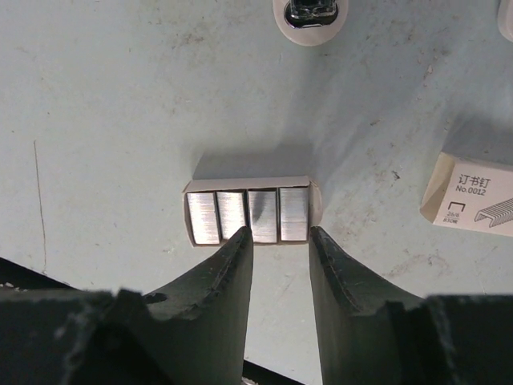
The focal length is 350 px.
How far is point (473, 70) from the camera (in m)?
0.141
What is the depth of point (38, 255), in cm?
18.0
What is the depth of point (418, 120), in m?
0.150
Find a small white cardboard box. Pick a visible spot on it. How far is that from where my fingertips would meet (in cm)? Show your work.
Where the fingertips would meet: at (279, 234), depth ≈ 14.9 cm
Small white cardboard box: at (494, 198), depth ≈ 14.6 cm
Forward = object depth - fingertip depth = 14.6 - 14.9 = -0.3 cm
Right of the fingertips ≈ 9.2 cm
Down from the fingertips ≈ -1.5 cm
Total distance = sqrt(forward^2 + right^2 + down^2) = sqrt((-0.3)^2 + 9.2^2 + (-1.5)^2) = 9.3 cm
